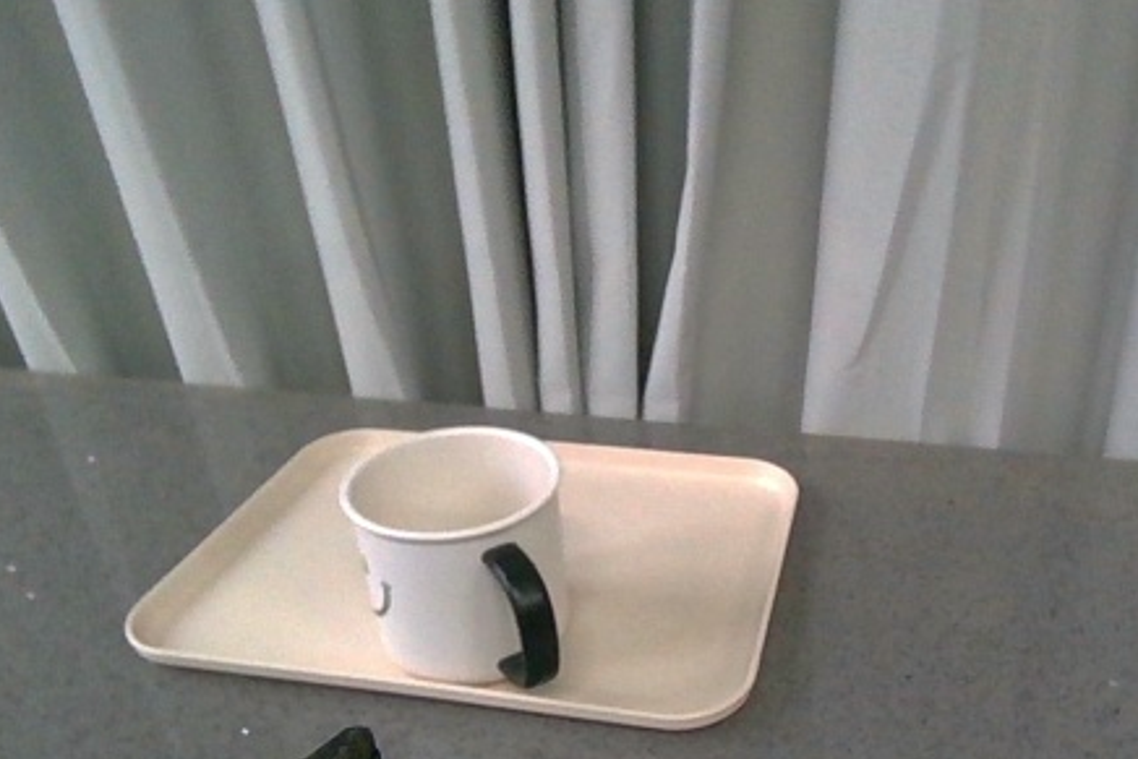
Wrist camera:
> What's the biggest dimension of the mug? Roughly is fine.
About 12 centimetres.
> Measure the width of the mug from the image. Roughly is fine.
About 8 centimetres.
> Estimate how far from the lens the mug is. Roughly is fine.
About 50 centimetres.
